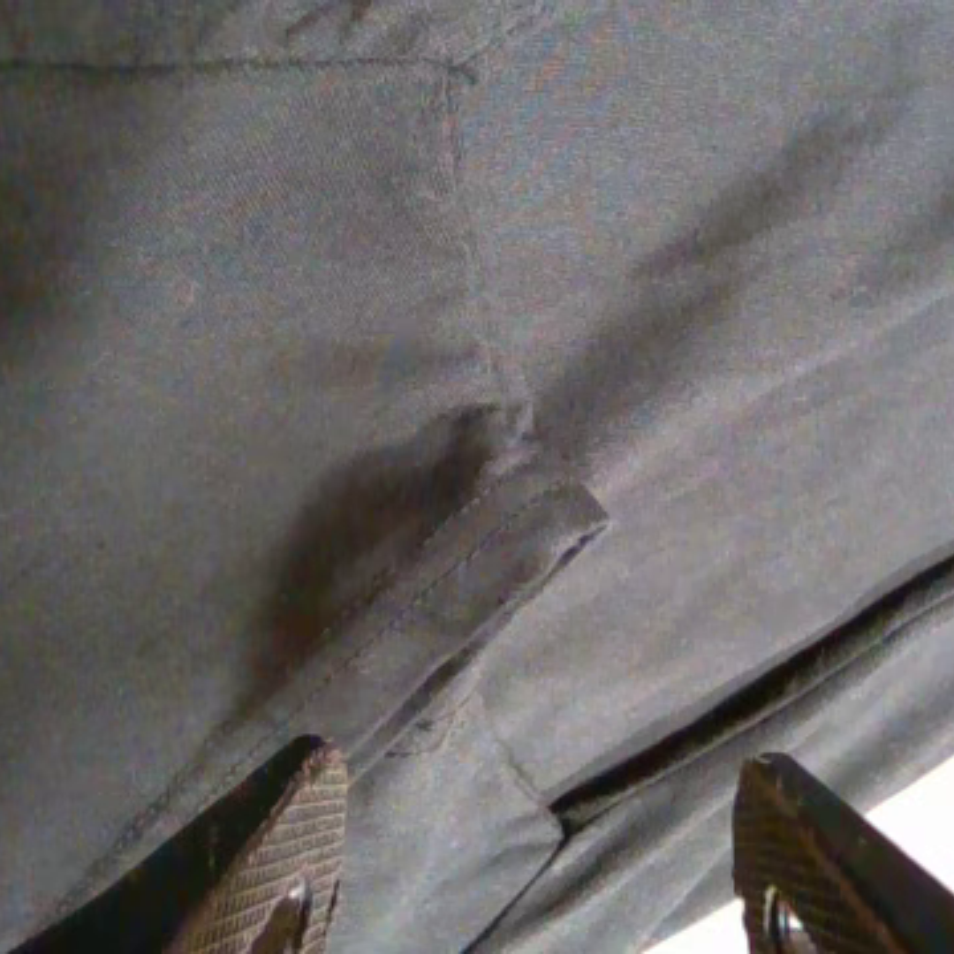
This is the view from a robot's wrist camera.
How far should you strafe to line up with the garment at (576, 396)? 0.6cm right
